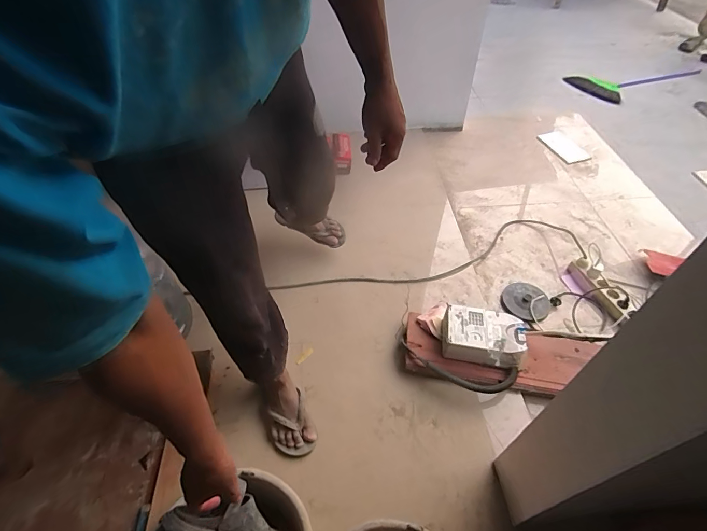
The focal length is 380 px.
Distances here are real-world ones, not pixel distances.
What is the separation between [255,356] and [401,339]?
1.452 ft

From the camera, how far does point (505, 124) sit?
194.9 cm

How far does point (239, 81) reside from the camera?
1.164 ft

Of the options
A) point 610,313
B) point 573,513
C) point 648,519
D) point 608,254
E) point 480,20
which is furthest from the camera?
point 480,20

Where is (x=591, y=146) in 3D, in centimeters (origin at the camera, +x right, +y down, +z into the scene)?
(111.0, -55.4, 179.0)

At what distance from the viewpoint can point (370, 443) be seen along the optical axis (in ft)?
3.134

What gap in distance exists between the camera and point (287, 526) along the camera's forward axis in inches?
28.32

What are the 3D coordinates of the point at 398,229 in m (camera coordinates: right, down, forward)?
(0.163, -0.129, 1.393)

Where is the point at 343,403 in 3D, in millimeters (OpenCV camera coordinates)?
(-26, 368, 1026)

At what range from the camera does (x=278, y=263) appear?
125.5 centimetres

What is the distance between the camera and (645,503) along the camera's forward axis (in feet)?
2.186

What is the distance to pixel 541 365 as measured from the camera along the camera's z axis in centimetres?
108.7

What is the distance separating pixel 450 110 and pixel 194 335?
1.418 metres

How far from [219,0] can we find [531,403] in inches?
42.67

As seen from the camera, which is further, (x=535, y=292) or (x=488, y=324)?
(x=535, y=292)

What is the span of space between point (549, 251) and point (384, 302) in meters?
0.666

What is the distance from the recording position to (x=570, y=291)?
4.174 ft

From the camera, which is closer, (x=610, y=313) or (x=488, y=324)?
(x=488, y=324)

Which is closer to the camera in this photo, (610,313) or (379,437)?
(379,437)

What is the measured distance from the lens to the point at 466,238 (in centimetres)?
143.2

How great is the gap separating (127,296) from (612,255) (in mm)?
1534

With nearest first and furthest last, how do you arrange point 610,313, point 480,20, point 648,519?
point 648,519 → point 610,313 → point 480,20

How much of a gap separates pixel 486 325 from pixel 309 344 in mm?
504
